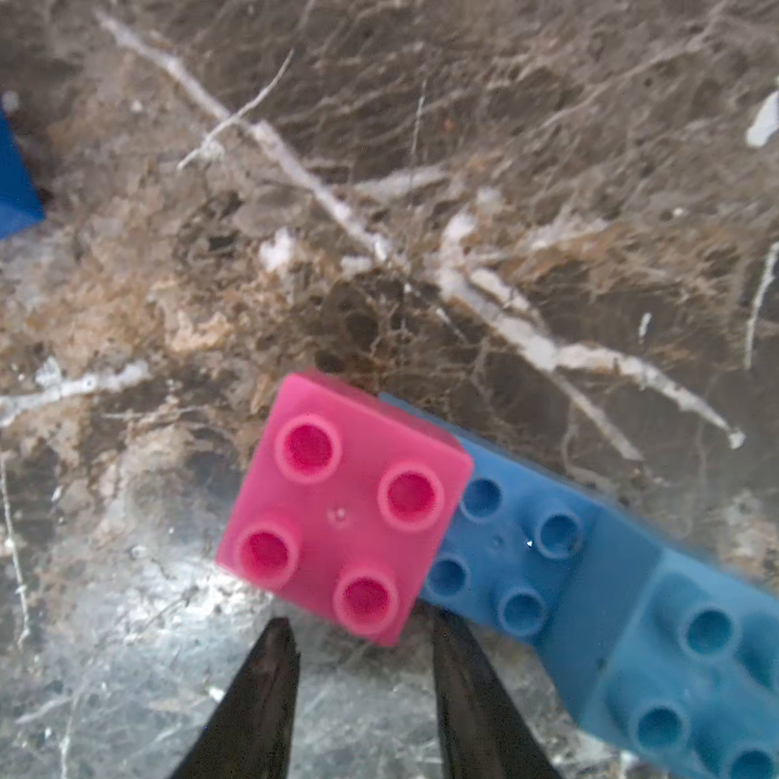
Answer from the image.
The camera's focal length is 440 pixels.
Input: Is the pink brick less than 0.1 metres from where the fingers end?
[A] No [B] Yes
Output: B
